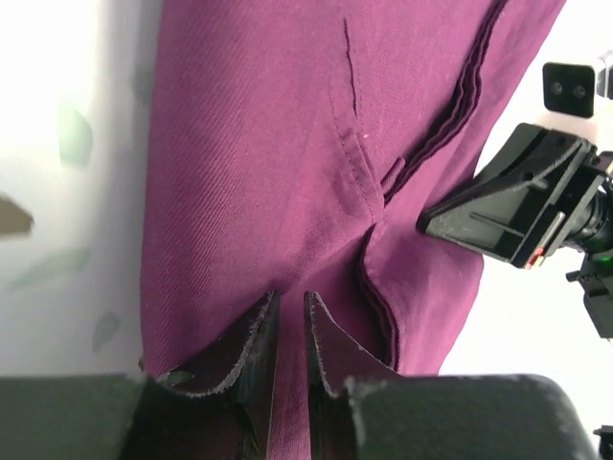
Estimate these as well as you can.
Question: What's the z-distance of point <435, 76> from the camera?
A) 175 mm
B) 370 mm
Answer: A) 175 mm

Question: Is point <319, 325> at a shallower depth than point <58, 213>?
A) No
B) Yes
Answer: A) No

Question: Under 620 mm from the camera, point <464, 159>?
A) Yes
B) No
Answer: A) Yes

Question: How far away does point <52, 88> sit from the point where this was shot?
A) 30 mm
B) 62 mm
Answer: B) 62 mm

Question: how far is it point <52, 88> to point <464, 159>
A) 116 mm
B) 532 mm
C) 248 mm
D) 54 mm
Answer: C) 248 mm

